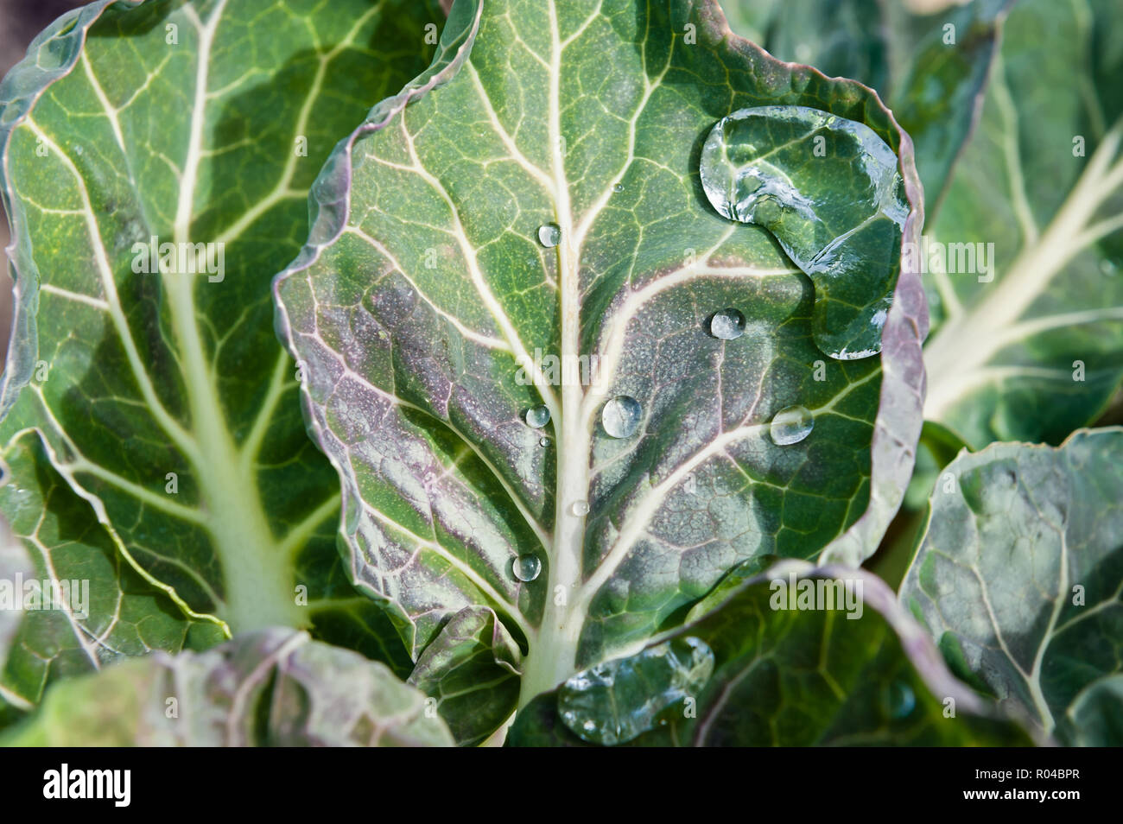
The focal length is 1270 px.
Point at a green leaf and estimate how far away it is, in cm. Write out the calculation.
Position in the image: (782, 678)
Opposite edges: (517, 719), (1020, 727)
Apparent size = √((1020 − 517)² + (727 − 719)²) = 503 px
Actual size ≈ 4.2 cm
Depth = focal length × actual size / apparent size = 1270 × 4.2 / 503 = 10.6 cm
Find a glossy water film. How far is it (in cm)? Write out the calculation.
Position in the image: (816, 209)
Opposite edges: (753, 108), (879, 351)
Apparent size = √((879 − 753)² + (351 − 108)²) = 274 px
Actual size ≈ 2.6 cm
Depth = focal length × actual size / apparent size = 1270 × 2.6 / 274 = 12.1 cm
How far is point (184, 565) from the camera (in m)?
0.133
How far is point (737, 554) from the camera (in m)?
0.123
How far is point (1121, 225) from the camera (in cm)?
15.6
